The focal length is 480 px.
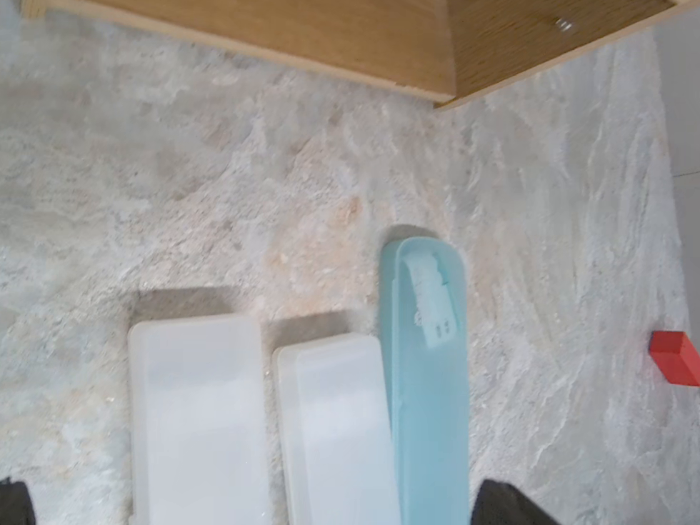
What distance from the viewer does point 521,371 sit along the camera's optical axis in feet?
1.50

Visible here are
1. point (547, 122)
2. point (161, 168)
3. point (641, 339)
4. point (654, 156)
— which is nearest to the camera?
point (161, 168)

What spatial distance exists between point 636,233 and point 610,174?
0.08 metres

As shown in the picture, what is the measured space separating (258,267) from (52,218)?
0.12 metres

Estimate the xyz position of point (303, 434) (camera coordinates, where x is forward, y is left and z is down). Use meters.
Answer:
(0.280, 0.029, 0.091)

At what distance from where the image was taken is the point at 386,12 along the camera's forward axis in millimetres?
343

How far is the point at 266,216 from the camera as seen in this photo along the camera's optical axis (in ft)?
0.96

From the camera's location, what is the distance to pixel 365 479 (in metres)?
0.31

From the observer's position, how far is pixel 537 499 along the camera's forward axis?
457 millimetres

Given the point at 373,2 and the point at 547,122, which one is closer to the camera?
the point at 373,2

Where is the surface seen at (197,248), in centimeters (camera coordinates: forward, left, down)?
(26.2, 8.8, -0.7)

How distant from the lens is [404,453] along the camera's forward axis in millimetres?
345

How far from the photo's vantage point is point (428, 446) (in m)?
0.36

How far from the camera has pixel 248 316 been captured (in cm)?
25.3

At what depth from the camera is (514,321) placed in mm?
456

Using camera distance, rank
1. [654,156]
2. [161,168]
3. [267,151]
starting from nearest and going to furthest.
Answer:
1. [161,168]
2. [267,151]
3. [654,156]

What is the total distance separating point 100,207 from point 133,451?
115mm

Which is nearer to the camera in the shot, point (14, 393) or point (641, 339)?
point (14, 393)

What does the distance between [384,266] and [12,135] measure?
0.798ft

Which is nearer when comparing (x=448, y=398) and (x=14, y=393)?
(x=14, y=393)

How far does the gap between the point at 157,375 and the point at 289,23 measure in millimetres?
207

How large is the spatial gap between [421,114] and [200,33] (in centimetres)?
20.1

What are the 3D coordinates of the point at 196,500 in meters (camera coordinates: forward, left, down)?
(0.234, 0.077, 0.109)
